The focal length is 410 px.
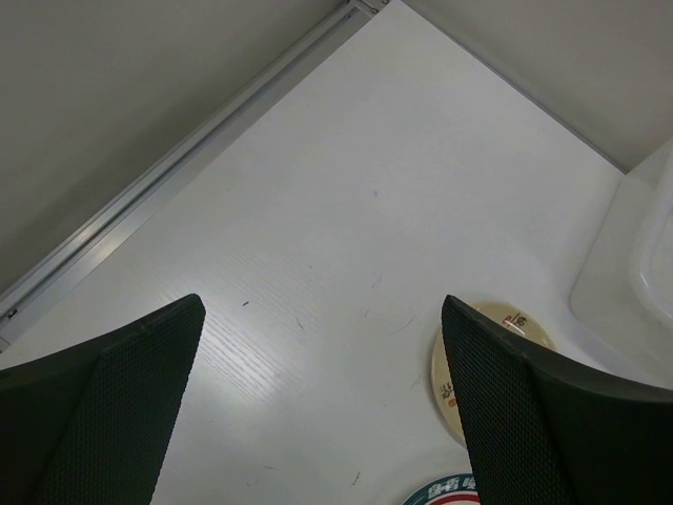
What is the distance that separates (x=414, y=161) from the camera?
0.490 meters

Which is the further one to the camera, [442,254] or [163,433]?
[442,254]

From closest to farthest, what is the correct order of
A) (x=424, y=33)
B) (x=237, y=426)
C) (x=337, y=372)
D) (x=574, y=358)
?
1. (x=237, y=426)
2. (x=337, y=372)
3. (x=574, y=358)
4. (x=424, y=33)

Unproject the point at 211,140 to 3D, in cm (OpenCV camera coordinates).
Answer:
(-13.7, -12.8, 45.4)

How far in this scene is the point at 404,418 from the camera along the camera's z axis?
38.8 cm

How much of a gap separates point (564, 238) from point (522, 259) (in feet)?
0.240

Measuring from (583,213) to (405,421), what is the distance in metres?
0.356

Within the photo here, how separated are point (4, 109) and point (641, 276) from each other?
1.672 feet

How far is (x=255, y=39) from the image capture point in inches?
18.60

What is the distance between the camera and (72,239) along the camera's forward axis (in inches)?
15.55

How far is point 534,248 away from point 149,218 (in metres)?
0.427

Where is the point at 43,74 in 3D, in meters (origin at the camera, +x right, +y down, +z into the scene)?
(-0.197, -0.123, 0.275)

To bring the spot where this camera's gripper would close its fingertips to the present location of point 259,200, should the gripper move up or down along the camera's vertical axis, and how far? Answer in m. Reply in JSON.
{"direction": "up", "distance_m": 0.074}

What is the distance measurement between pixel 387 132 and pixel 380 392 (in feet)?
0.978

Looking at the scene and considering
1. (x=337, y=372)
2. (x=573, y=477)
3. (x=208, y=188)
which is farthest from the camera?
(x=208, y=188)

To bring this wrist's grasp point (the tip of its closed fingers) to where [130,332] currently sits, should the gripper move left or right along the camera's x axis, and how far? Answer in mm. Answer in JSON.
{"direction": "left", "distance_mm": 47}

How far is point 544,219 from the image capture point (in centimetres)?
50.7

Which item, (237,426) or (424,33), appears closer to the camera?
(237,426)

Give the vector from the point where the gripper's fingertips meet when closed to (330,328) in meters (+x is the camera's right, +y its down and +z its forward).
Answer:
(0.001, 0.053, 0.250)

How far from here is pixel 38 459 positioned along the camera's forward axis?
0.070 metres

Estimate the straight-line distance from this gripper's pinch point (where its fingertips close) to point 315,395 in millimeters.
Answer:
252

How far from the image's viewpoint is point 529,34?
0.535 m

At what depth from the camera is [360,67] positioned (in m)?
0.521

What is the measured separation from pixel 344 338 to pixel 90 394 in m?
0.324

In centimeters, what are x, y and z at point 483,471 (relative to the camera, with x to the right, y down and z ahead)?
(3.6, 5.3, 10.1)

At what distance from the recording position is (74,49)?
0.929 ft

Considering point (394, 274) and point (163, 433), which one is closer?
point (163, 433)
